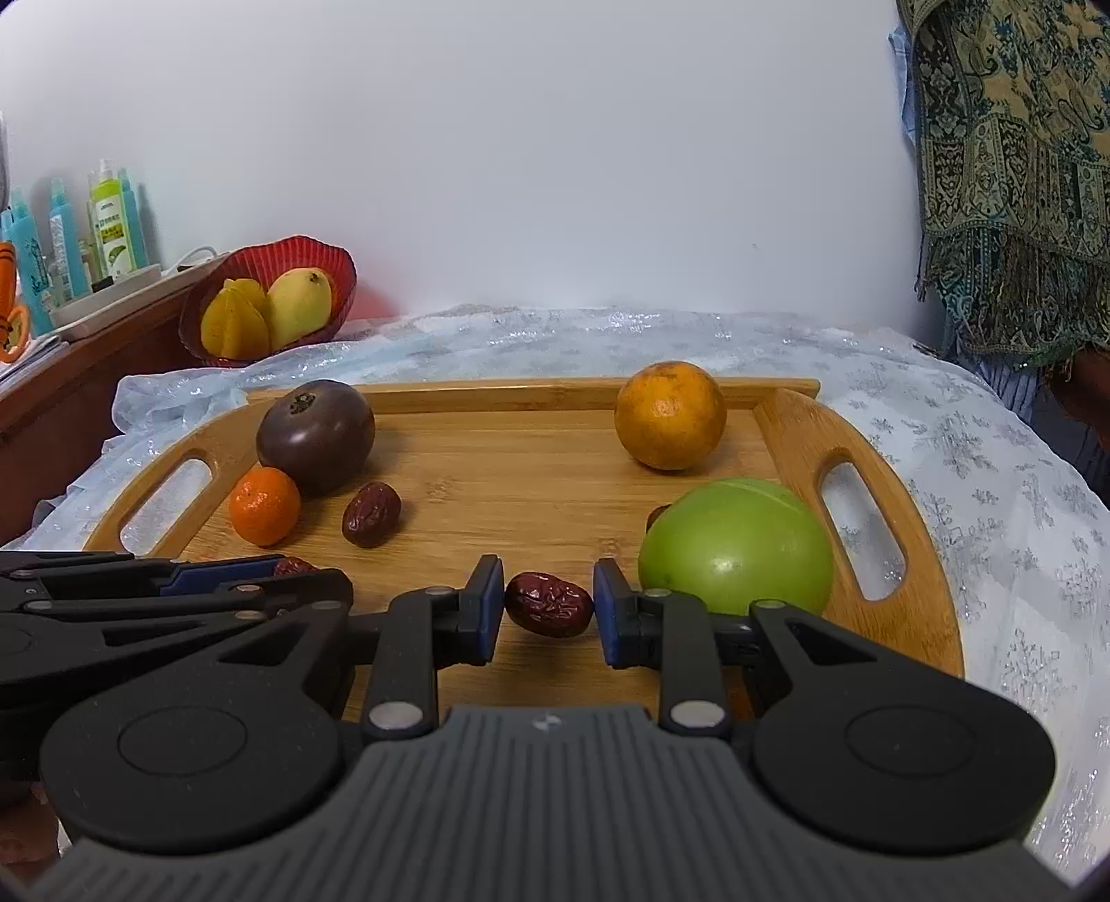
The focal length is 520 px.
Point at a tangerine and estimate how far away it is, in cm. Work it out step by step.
Pixel: (672, 411)
Endpoints: (615, 415), (726, 415)
Size in pixels = 726 - 615 = 111 px
Actual size ≈ 5.1 cm
Depth = focal length × actual size / size in pixels = 520 × 5.1 / 111 = 23.9 cm
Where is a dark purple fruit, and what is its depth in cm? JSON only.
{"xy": [318, 434], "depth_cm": 23.0}
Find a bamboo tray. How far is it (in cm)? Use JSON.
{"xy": [518, 471], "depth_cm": 25.4}
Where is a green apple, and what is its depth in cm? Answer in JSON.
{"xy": [734, 543], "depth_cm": 12.8}
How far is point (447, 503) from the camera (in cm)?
23.7
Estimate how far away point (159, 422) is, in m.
0.367
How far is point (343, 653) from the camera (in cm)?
8.1
